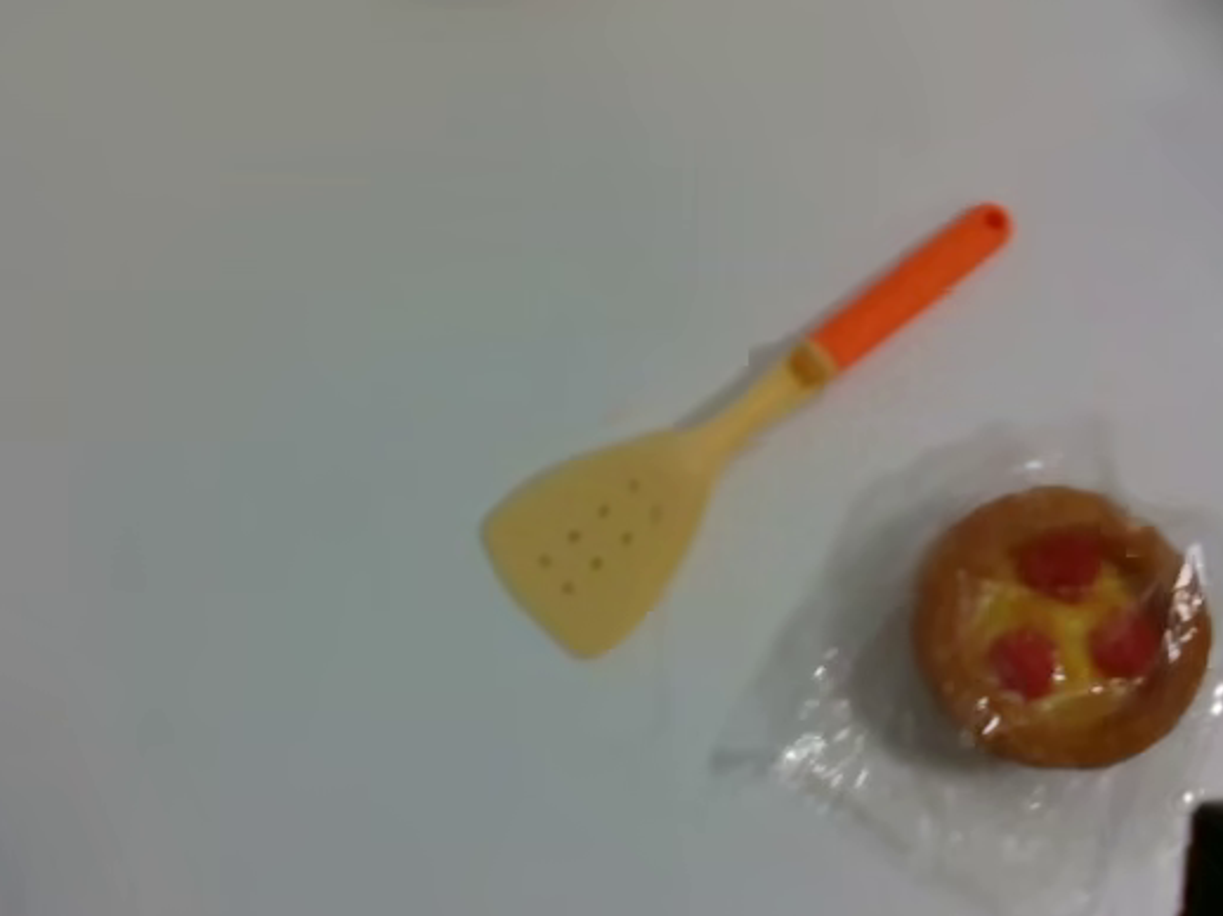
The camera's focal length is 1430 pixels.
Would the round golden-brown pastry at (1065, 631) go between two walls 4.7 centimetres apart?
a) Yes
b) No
b)

